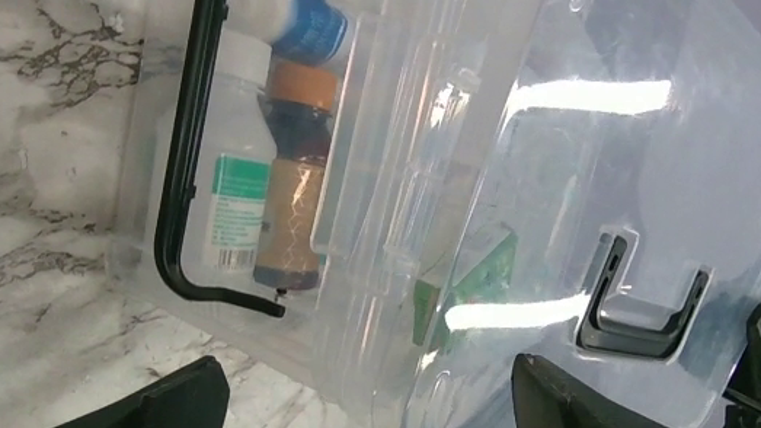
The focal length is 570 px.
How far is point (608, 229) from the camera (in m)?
0.18
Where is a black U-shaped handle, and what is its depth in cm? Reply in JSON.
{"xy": [598, 335], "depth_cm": 20.0}
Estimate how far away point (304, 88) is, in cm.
24.7
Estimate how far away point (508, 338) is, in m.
0.17
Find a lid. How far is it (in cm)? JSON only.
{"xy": [242, 54], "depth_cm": 20.8}
